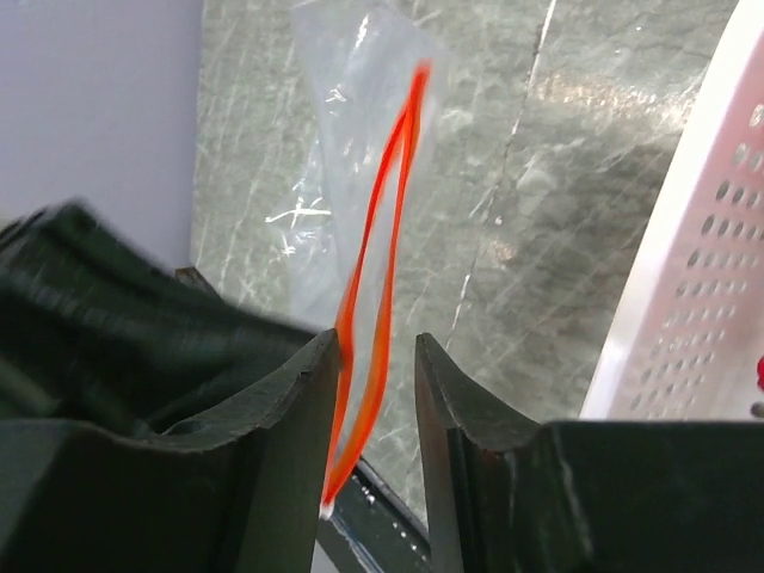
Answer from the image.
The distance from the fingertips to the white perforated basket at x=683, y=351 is 4.9 inches.
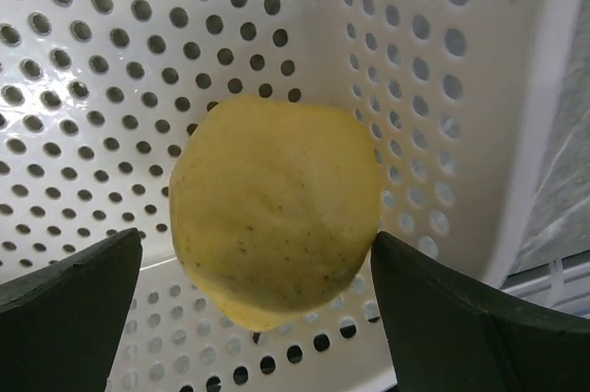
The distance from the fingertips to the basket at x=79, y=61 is 3.4 inches.
